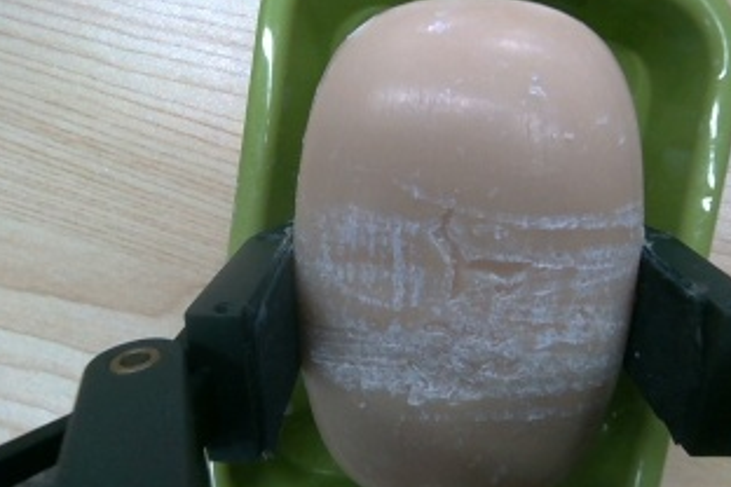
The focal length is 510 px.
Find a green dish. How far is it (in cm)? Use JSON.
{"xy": [718, 69], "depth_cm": 9.9}
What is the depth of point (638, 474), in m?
0.10
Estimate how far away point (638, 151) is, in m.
0.08
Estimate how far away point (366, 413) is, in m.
0.08
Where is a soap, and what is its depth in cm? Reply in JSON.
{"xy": [472, 244], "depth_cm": 7.0}
